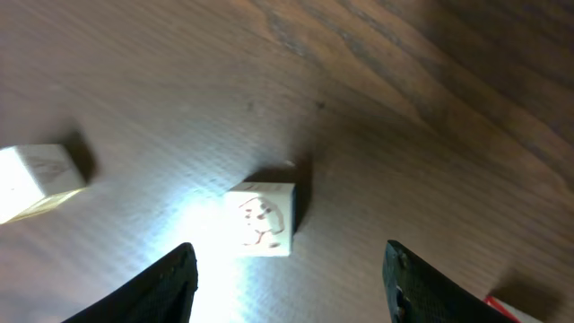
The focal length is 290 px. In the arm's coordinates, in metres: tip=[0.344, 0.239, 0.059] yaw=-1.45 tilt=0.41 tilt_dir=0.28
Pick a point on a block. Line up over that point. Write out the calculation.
Block: at (42, 179)
Going straight down, the gripper lands at: (290, 233)
Gap right in the image ≈ -0.127 m
Gap up in the image ≈ 0.022 m
Image right, in the arm's axes = (cos(yaw), sin(yaw)) = (cos(-1.45), sin(-1.45)) = (0.121, -0.993)
Image up, in the arm's axes = (-sin(yaw), cos(yaw)) = (0.993, 0.121)
Move = gap right × image right + gap up × image up = -0.127 × (0.121, -0.993) + 0.022 × (0.993, 0.121) = (0.006, 0.129) m
Target = tip + move = (0.344, 0.239) + (0.006, 0.129) = (0.350, 0.368) m
Length of the move = √(0.006² + 0.129²) = 0.129 m
Lined up before the move (within 0.02 m)? 0.129 ≥ 0.02, so no
